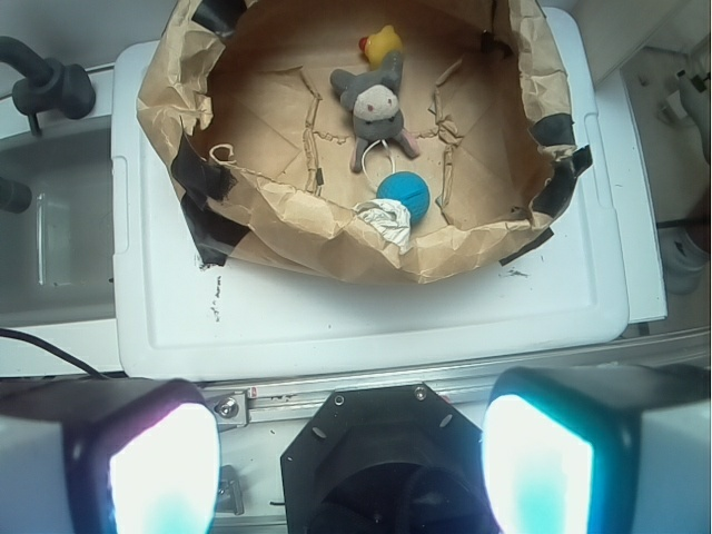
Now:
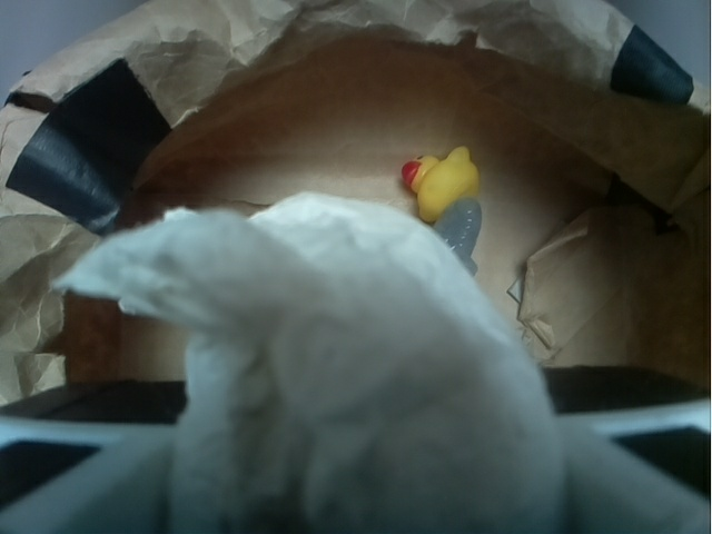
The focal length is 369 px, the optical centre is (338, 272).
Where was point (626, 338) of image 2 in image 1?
[502, 128]
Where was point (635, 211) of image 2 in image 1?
[496, 53]
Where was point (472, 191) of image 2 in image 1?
[397, 47]
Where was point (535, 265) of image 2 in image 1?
[440, 89]
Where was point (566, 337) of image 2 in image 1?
[466, 130]
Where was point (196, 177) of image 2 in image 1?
[242, 62]
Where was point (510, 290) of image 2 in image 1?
[429, 108]
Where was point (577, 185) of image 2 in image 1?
[464, 45]
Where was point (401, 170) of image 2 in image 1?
[358, 45]
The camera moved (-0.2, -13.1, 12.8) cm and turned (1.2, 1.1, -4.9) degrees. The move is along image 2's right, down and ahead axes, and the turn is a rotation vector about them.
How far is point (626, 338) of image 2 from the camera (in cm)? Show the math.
In image 1: (502, 128)
Lens distortion: too large to triangulate
Depth ≈ 16.7 cm
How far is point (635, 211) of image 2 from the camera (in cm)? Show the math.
In image 1: (496, 53)
Lens distortion: too large to triangulate
Depth ≈ 16.1 cm
